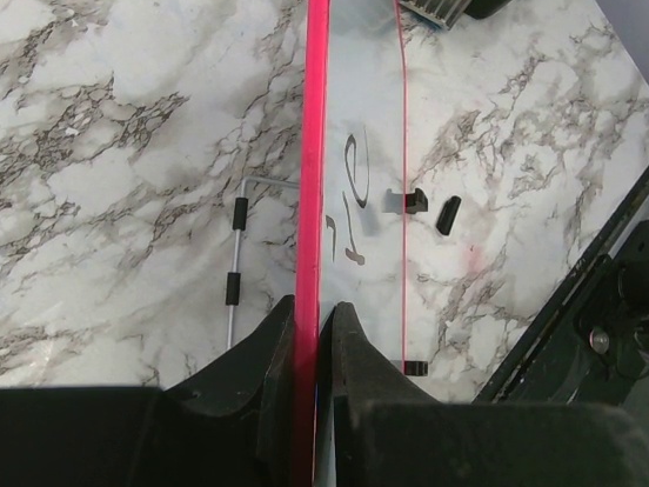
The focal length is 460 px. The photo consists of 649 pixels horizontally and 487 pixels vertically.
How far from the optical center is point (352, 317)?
127 mm

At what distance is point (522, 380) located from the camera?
46.6 centimetres

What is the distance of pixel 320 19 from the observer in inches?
5.12

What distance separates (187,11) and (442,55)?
0.26 meters

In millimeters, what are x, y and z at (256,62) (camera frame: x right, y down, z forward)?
(-59, -158, 408)

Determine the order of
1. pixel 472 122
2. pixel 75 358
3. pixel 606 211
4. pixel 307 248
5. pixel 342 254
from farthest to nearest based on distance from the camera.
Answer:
pixel 606 211
pixel 472 122
pixel 75 358
pixel 342 254
pixel 307 248

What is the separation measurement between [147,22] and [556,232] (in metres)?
0.46

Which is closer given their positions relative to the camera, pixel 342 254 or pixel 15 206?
pixel 342 254

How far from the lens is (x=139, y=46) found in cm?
37.1

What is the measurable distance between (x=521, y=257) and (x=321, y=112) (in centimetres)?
42.6

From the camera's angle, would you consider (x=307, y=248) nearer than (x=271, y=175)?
Yes

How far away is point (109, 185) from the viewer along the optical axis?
0.34 metres

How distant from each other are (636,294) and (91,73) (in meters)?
0.59

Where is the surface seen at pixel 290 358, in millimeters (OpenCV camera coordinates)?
(-8, 27, 107)

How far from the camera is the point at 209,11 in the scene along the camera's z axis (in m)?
0.40

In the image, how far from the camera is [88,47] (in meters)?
0.36

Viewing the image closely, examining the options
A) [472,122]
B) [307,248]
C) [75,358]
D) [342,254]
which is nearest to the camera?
[307,248]

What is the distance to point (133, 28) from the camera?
1.220ft

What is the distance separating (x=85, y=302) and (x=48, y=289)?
2.5 cm

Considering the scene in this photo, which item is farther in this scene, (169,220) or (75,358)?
(169,220)

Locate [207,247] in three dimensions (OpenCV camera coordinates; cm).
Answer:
(-9.2, 0.3, 36.5)

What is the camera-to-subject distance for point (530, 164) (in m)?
0.52

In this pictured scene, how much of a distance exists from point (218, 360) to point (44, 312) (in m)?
0.28
